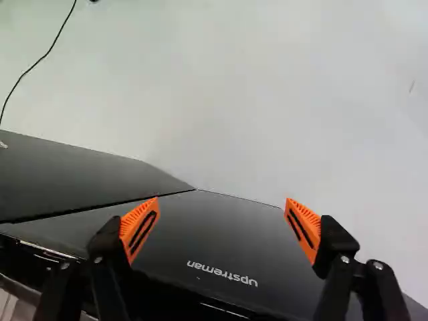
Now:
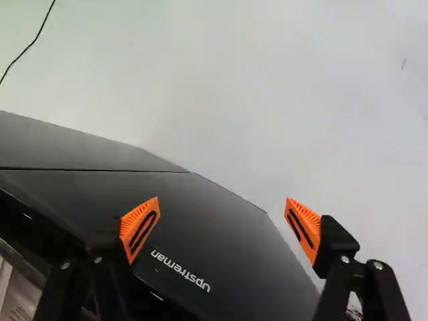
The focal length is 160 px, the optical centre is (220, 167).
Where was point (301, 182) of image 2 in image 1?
[310, 203]
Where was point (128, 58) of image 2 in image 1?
[140, 74]
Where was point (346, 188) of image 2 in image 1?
[355, 210]
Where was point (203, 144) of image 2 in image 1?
[210, 160]
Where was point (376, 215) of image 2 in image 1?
[386, 239]
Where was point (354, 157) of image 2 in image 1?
[363, 179]
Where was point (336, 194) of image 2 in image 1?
[345, 216]
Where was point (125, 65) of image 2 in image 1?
[136, 81]
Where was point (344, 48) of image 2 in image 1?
[352, 70]
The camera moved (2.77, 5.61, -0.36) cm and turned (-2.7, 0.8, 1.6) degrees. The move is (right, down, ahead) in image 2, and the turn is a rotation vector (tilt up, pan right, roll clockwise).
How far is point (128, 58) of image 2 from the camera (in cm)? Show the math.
Match in image 1: (140, 74)
Lens distortion: small
Corrected for the turn = (140, 74) rotated by (2.7, -0.8, -1.6) degrees = (132, 65)
Shift in y = 65 - 58 = 7 px, too small to triangulate
Depth ≈ 100.6 cm
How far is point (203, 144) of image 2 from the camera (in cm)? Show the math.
Match in image 1: (210, 160)
Lens distortion: small
Corrected for the turn = (210, 160) rotated by (2.7, -0.8, -1.6) degrees = (207, 153)
Shift in y = 153 - 144 = 9 px, too small to triangulate
Depth ≈ 92.6 cm
